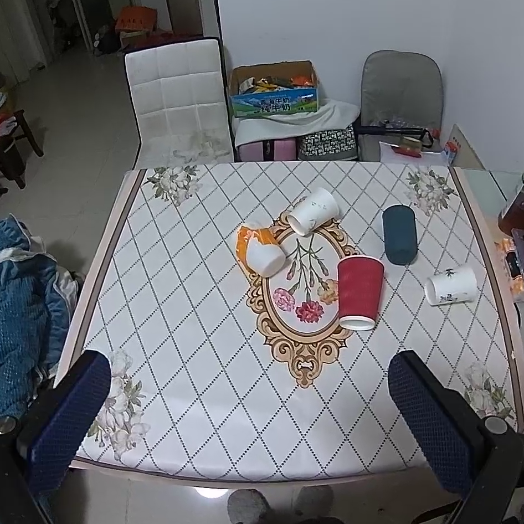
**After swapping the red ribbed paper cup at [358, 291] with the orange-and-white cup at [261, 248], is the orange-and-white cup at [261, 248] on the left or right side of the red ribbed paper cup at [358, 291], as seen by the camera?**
right

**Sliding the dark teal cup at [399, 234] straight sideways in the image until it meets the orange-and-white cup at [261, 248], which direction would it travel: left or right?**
left

